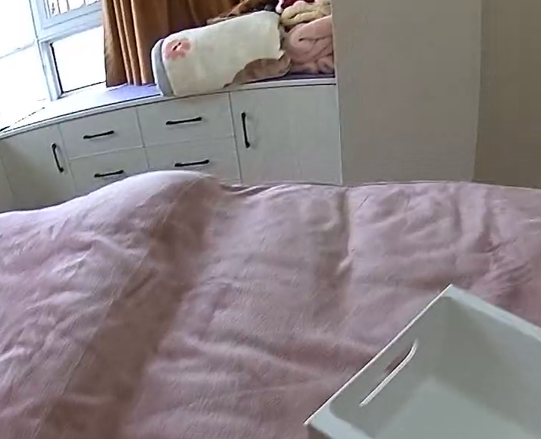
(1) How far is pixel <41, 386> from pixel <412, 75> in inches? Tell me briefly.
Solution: About 44.1 in.
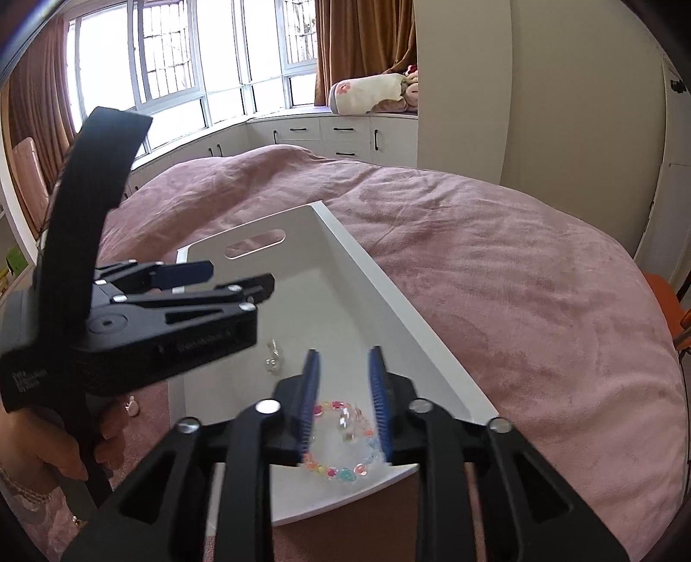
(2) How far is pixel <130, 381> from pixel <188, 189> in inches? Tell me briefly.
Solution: About 24.6 in.
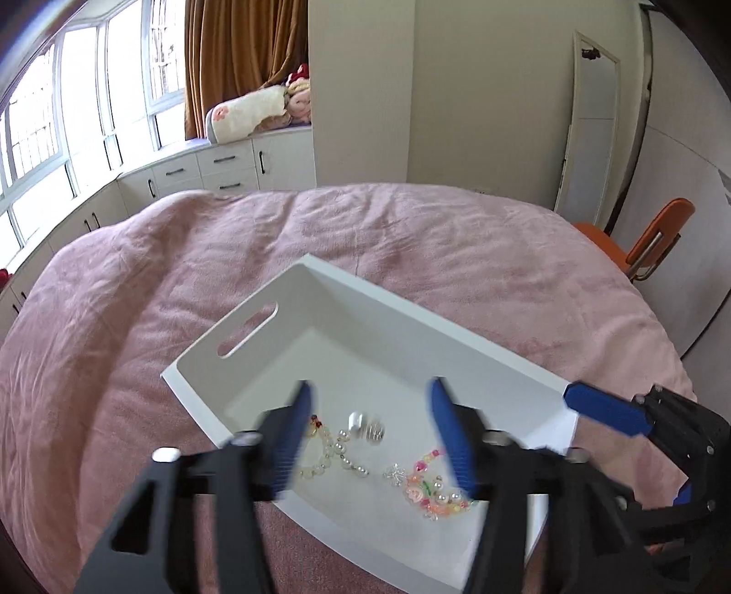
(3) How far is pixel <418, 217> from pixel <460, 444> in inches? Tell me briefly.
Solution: About 19.1 in.
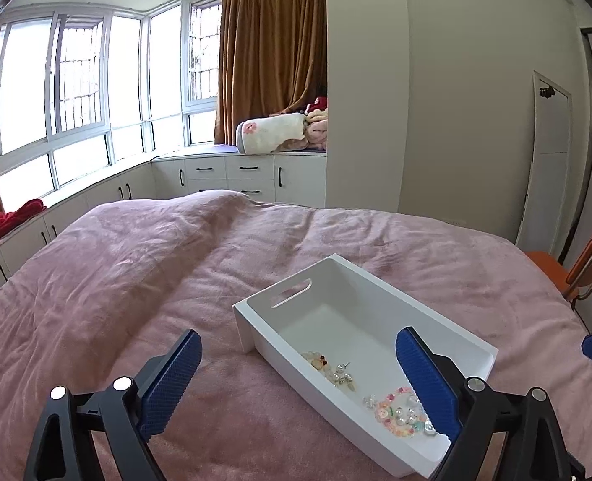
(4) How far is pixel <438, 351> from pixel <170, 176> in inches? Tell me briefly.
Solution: About 82.2 in.
